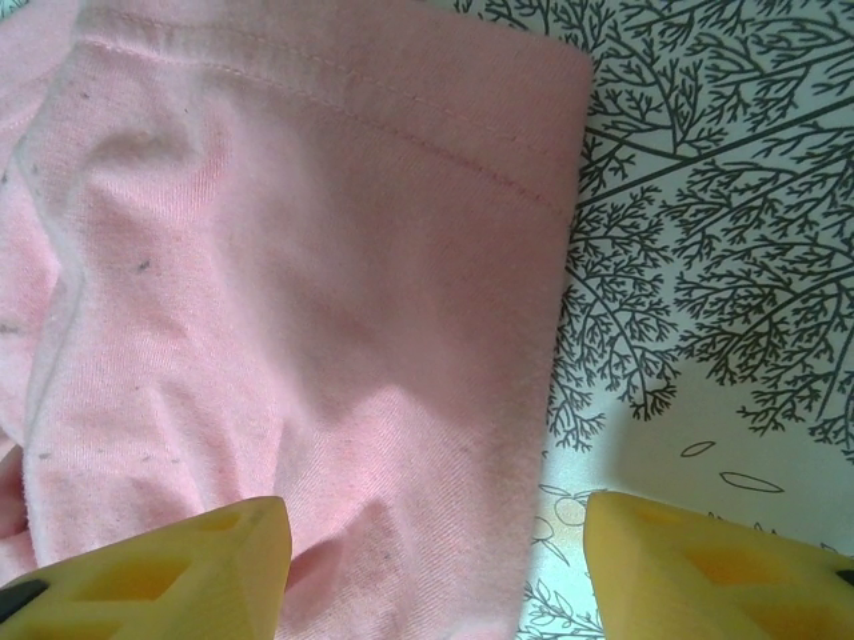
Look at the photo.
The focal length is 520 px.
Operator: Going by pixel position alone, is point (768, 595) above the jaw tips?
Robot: no
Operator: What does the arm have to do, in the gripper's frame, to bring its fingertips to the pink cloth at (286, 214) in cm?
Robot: left 2.9 / up 4.7 / forward 3.1
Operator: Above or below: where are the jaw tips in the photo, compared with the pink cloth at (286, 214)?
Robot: below
